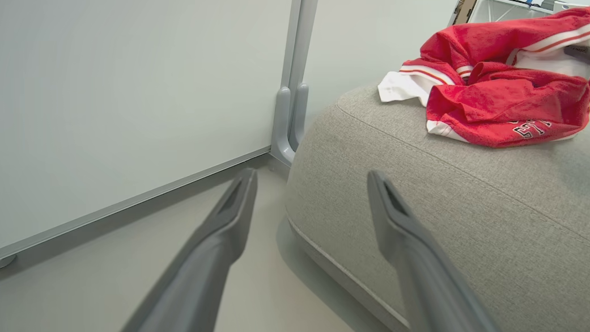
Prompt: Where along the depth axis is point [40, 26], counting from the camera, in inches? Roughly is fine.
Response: 12 inches

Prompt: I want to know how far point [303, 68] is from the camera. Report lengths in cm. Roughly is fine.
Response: 68 centimeters

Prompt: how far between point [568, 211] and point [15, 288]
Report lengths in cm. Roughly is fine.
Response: 73 centimeters

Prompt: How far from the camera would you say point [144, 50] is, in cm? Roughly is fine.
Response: 40 centimeters

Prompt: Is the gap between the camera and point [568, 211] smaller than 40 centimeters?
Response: yes

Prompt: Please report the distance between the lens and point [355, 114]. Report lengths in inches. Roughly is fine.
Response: 15 inches

